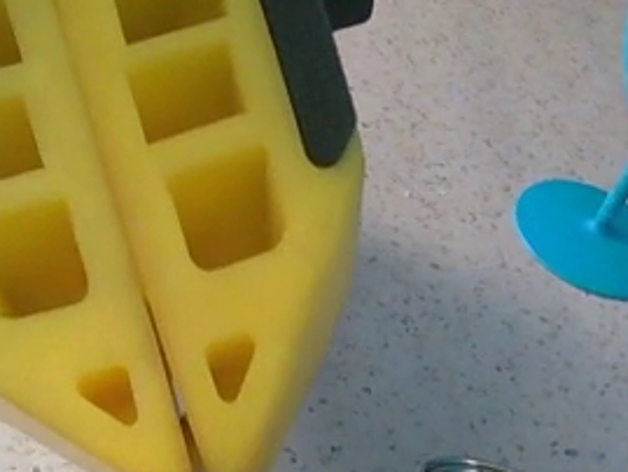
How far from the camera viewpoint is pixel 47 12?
0.091m

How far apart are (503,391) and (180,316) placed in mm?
277

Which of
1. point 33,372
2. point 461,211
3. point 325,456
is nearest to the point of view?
point 33,372

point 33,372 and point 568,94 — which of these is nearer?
point 33,372

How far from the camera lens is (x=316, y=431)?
0.312m

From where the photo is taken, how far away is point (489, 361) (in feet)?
1.170

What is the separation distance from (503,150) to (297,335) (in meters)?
0.386

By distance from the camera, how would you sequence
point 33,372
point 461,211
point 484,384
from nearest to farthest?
point 33,372 → point 484,384 → point 461,211

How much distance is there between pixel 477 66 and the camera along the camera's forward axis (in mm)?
513

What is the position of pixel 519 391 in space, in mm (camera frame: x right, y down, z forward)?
(78, 59, 350)

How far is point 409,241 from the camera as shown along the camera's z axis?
15.54 inches

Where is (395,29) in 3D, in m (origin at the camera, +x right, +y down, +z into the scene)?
(0.045, -0.115, 0.518)

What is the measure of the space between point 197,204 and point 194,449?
0.081 ft

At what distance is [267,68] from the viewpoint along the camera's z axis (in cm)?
9.3

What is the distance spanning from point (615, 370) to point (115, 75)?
32.0 centimetres

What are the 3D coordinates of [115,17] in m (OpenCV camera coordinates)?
(-0.020, -0.022, 0.091)

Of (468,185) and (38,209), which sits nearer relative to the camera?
(38,209)

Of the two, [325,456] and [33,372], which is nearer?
[33,372]

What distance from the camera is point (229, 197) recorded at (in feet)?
0.311

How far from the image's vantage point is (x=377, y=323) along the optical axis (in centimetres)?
35.6

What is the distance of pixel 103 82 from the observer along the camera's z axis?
0.090 metres

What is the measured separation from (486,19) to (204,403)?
499mm
